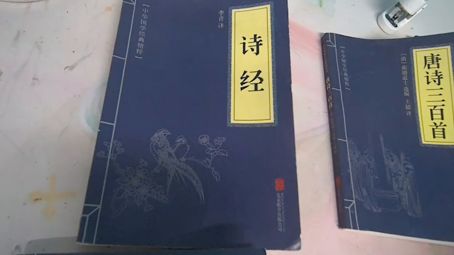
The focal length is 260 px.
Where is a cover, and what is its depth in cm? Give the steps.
Position in the image: (195, 182)
Edges: (102, 115), (292, 118)
Apparent size = √((292 - 102)² + (118 - 115)²) = 190 px
True size ≈ 12.5 cm
Depth = focal length · true size / apparent size = 260 · 12.5 / 190 = 17.1 cm
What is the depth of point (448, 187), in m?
0.215
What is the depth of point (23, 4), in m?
0.184
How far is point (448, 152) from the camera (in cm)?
22.3
